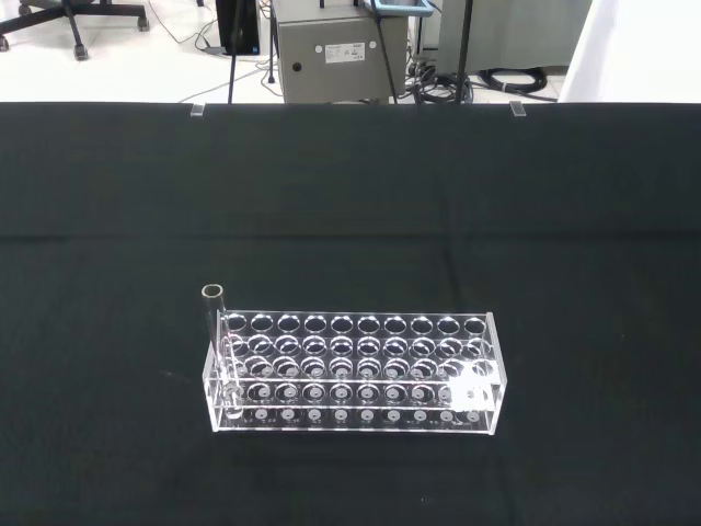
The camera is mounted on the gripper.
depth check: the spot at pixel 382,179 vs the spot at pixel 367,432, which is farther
the spot at pixel 382,179

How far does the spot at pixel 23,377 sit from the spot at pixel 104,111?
53.0 cm

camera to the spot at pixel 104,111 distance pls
103.4 cm

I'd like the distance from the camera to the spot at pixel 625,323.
70.9 cm

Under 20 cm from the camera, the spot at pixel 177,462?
no

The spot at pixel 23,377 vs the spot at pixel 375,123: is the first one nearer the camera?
yes

